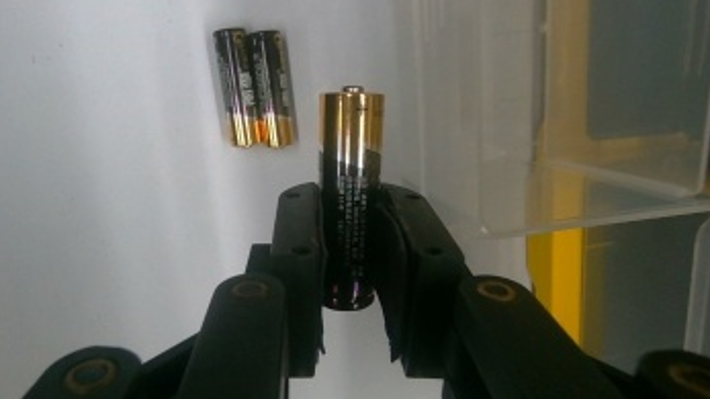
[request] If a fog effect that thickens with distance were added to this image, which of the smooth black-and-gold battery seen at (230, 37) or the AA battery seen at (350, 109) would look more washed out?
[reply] the smooth black-and-gold battery
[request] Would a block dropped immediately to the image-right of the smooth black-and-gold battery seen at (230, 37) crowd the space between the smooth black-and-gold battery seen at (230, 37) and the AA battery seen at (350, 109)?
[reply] yes
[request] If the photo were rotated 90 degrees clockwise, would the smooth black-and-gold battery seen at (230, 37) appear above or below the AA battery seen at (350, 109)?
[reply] above
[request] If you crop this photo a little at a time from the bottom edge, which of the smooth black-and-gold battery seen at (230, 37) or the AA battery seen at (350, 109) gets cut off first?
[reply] the AA battery
